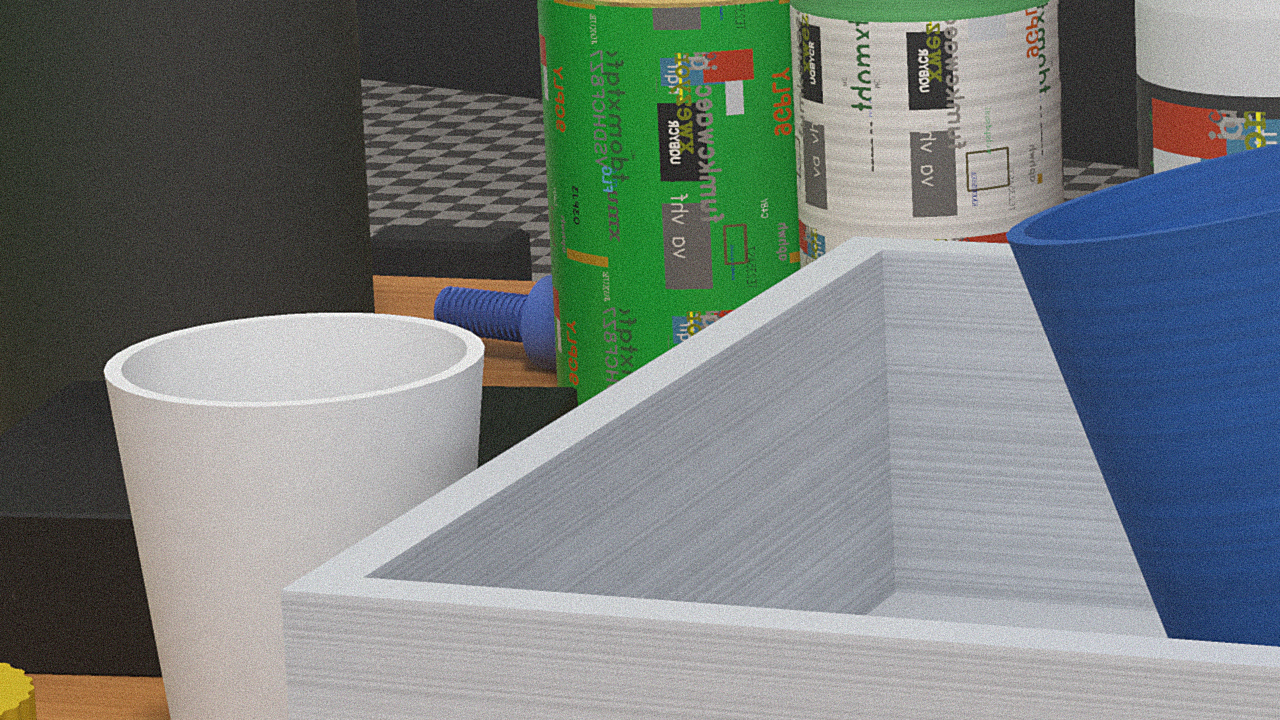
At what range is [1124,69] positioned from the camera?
15.061 feet

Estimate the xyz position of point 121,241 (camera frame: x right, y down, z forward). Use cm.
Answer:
(-11.8, -2.7, 126.6)

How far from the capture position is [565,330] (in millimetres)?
1272

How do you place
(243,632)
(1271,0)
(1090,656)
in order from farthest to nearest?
(1271,0) → (243,632) → (1090,656)

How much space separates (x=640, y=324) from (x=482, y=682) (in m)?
0.362

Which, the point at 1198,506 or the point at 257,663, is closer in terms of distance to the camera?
the point at 1198,506

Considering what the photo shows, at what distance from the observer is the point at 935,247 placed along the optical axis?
1125mm

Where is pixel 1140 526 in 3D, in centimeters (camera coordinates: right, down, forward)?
(8.0, 2.7, 89.6)

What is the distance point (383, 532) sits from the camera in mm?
938

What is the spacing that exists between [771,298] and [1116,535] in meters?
0.090

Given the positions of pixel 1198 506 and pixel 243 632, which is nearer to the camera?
pixel 1198 506

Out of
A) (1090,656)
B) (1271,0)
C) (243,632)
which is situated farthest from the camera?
(1271,0)

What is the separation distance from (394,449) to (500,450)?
0.174 meters

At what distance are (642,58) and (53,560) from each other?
0.199 meters

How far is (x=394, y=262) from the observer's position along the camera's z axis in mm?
3190

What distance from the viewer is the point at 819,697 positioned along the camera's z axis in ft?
2.865

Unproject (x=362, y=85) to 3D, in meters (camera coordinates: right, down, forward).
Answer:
(-0.254, -0.251, 5.103)

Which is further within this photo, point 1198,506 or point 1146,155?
point 1146,155

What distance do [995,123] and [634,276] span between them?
0.328 feet

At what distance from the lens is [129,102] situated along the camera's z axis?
1257 mm

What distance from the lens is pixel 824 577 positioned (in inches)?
43.51

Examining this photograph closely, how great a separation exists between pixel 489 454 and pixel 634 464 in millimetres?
133

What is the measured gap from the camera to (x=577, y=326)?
126.6cm
